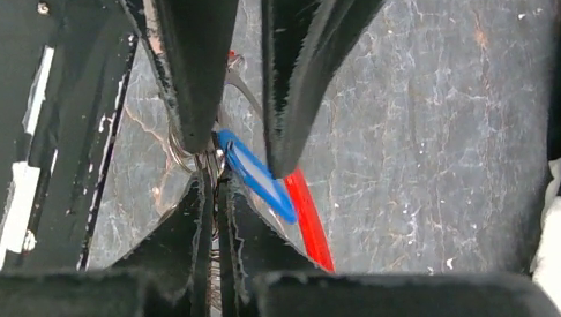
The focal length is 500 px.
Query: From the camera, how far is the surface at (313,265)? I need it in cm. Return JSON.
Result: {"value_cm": 8.1}
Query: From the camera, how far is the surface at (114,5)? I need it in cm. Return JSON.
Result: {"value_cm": 39.2}
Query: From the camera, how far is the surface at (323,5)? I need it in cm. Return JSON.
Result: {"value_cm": 9.4}
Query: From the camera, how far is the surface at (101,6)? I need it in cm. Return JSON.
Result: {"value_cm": 38.8}
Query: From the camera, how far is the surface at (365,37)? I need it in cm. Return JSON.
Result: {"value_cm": 47.9}
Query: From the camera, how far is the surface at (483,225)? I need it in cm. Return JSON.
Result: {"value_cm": 54.3}
